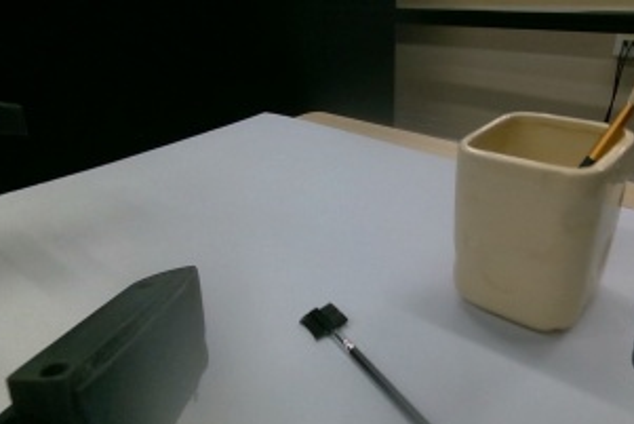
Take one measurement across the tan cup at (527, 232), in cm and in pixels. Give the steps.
True size ~ 13.0 cm
Edges: (509, 317), (552, 117)
Size in the image = sqrt((552 - 509)**2 + (317 - 117)**2) = 205 px
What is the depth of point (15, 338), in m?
0.31
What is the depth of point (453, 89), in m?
1.71
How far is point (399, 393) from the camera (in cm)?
25.1
